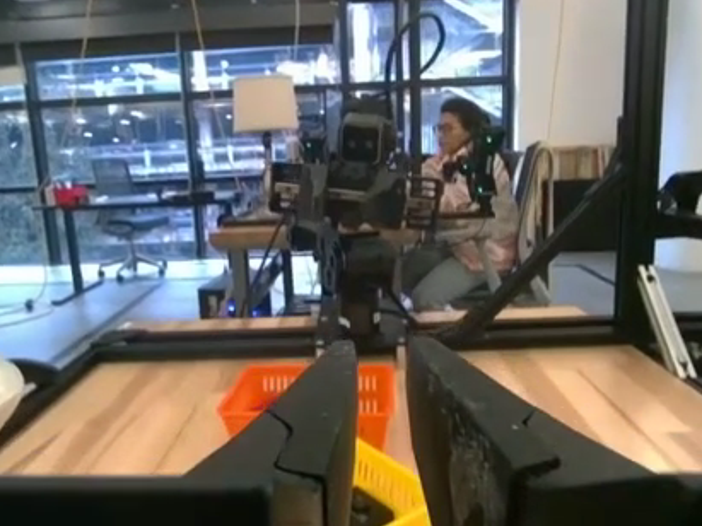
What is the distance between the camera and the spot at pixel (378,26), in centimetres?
409 cm
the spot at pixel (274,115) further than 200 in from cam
no
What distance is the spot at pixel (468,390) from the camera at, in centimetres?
8 cm
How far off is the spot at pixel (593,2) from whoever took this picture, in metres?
4.03 m
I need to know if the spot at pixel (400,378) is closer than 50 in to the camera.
yes
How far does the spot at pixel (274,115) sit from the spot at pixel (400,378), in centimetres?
159 cm
